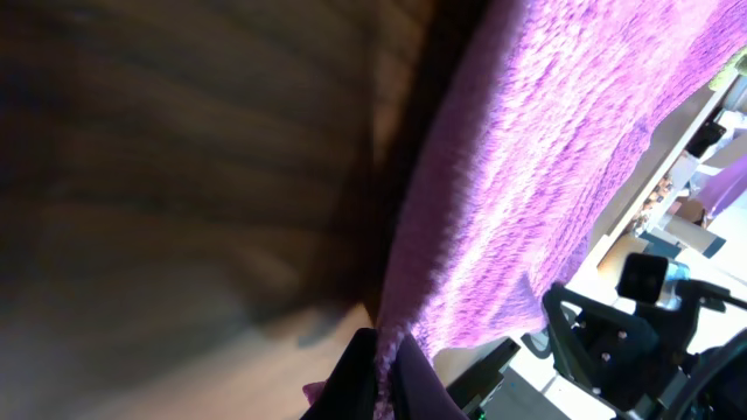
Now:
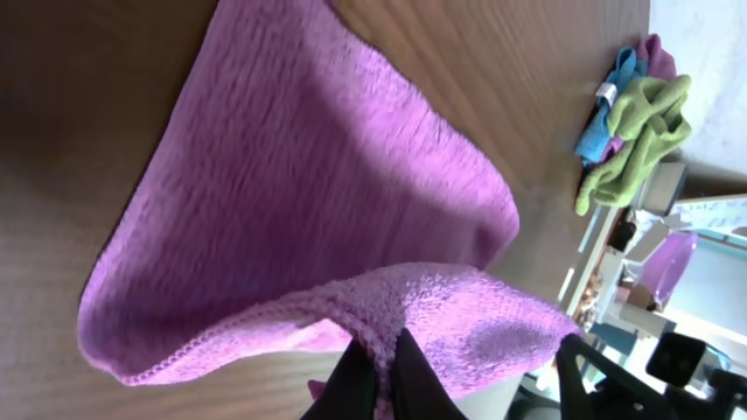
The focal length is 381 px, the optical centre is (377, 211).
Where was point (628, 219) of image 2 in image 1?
[717, 121]
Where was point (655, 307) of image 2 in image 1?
[702, 222]
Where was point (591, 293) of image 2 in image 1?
[655, 198]
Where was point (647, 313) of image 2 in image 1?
[694, 227]
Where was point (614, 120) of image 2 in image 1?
out of view
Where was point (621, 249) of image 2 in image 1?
[698, 155]
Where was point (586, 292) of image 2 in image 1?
[650, 197]
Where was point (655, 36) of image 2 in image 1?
out of view
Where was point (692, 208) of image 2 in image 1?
out of view
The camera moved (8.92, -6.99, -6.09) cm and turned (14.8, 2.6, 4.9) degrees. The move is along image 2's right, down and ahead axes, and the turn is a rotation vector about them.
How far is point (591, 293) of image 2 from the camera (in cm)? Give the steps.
Same point in image 1: (655, 198)
Lens distortion: small
With the camera's turn undone = (655, 198) rotated by (-14.8, -2.6, -4.9) degrees = (636, 274)
Parallax in x = 636 - 591 = 45 px
Pixels from centre = 636 - 377 = 259 px
Depth = (focal length * move right - pixels from centre * move ahead) / parallax = (381 * 8.92 - 259 * (-6.09)) / 45 = (3398.52 - (-1577.31)) / 45 = 4975.83 / 45 = 110.6 cm
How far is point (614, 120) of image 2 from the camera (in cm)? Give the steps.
Same point in image 1: out of view, so can't triangulate
Depth ≈ 47.8 cm
